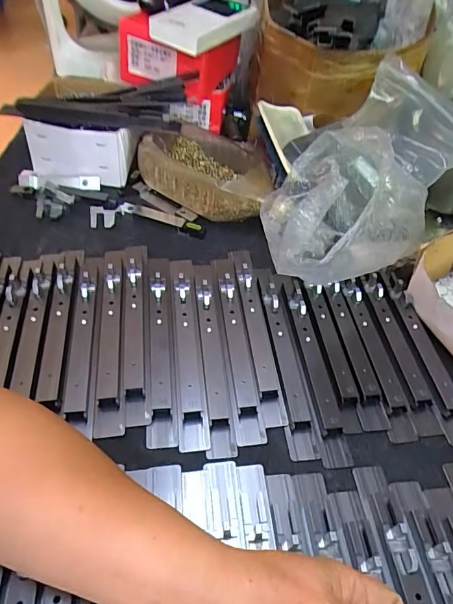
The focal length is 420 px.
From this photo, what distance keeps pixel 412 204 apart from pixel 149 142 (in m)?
0.312

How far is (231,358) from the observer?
392 millimetres

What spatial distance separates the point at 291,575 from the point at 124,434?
0.175m

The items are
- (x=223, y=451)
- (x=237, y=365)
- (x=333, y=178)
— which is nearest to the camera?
(x=223, y=451)

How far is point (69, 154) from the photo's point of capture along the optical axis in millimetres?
538

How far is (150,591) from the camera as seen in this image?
0.725 feet

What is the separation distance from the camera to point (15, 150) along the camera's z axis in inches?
21.70

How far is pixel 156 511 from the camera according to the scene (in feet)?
0.805

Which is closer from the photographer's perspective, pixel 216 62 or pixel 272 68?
pixel 216 62

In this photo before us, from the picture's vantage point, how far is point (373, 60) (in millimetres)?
514

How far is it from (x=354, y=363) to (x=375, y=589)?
0.637 ft

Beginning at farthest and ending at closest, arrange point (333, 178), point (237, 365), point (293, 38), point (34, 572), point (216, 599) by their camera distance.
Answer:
point (293, 38)
point (333, 178)
point (237, 365)
point (34, 572)
point (216, 599)

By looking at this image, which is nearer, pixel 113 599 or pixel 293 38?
pixel 113 599

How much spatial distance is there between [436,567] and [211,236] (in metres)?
0.380

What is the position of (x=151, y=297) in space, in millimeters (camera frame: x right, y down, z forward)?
(-75, -4, 425)

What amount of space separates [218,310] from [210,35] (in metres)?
0.348

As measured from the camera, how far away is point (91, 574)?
8.95 inches

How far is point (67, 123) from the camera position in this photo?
0.518 metres

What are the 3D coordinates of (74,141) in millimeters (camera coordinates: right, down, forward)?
(-188, -199, 527)

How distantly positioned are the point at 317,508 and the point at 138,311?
0.233m

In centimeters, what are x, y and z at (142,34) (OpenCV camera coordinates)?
(-11.0, -35.1, 55.6)

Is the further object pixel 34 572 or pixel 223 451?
pixel 223 451

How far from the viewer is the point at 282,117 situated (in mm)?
581
